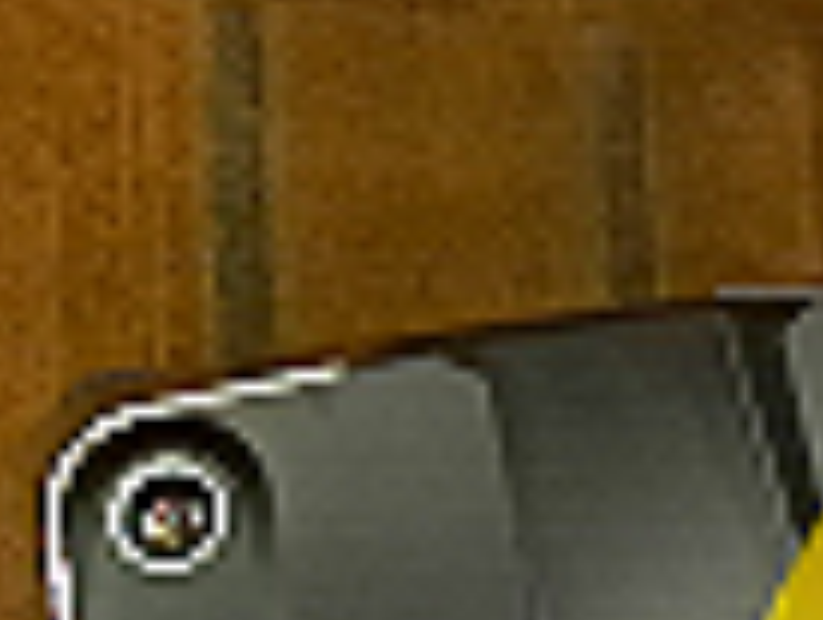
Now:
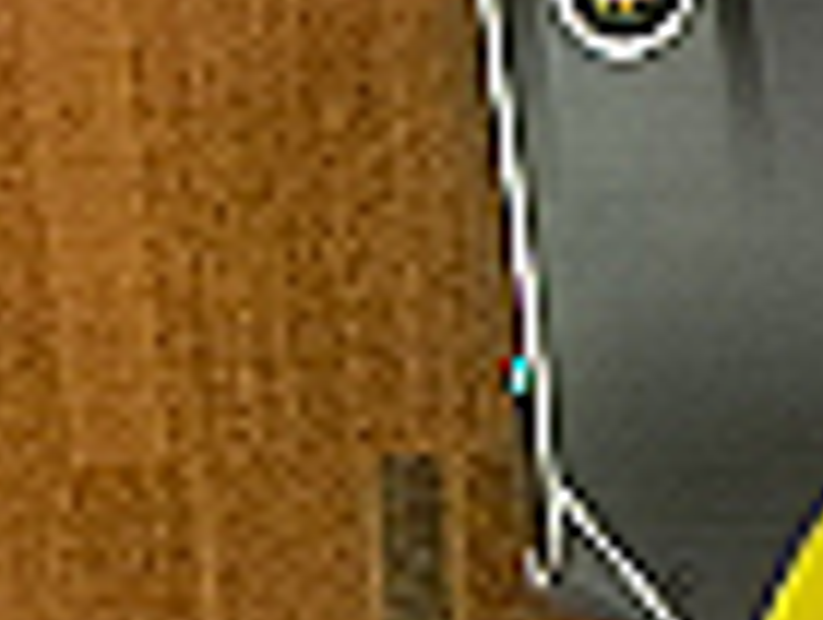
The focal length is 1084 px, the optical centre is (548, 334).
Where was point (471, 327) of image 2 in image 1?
out of view
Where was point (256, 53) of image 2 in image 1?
out of view
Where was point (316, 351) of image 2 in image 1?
out of view
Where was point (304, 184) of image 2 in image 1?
out of view
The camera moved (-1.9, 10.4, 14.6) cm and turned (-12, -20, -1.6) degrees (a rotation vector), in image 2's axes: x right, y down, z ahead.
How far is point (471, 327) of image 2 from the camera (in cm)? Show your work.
Same point in image 1: out of view, so can't triangulate
Estimated depth ≈ 70.7 cm
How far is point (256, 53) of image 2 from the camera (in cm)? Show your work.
Same point in image 1: out of view, so can't triangulate
Estimated depth ≈ 69.3 cm
